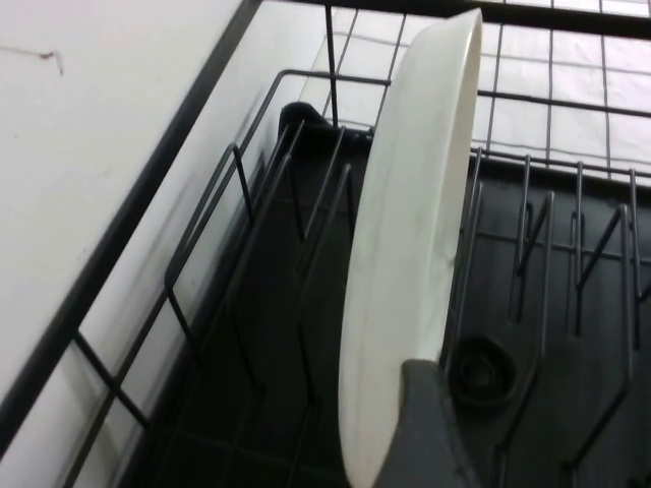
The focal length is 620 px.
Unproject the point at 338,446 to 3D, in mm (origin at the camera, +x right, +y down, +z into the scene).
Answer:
(5, 98, 308)

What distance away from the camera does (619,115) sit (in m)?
0.461

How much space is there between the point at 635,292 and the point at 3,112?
0.332 metres

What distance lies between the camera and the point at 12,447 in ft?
0.693

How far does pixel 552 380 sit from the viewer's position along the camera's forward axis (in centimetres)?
32.8

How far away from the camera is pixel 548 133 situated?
45.1cm

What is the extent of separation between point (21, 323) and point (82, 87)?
8.0 cm

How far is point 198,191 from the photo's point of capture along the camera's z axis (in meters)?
0.321

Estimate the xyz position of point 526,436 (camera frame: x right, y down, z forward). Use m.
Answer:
(0.099, 0.093, 0.310)

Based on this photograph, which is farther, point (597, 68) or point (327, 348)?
point (597, 68)

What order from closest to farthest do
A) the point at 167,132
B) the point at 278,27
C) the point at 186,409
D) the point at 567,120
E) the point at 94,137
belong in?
the point at 94,137
the point at 167,132
the point at 186,409
the point at 278,27
the point at 567,120

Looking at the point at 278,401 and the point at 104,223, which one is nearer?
the point at 104,223

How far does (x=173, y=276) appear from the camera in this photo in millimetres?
288

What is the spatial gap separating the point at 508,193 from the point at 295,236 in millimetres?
143

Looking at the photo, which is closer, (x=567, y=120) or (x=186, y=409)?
(x=186, y=409)

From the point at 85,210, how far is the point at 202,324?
0.141 meters

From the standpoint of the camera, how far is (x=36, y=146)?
0.628 ft

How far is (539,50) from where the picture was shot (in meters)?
0.512

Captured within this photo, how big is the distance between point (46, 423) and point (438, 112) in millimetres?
179

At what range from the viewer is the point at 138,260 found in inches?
10.78

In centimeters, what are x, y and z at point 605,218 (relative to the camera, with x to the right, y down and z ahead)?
(17.7, -2.0, 39.6)

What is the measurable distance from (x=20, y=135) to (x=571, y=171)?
0.353 meters

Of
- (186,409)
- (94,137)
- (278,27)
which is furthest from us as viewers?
(278,27)
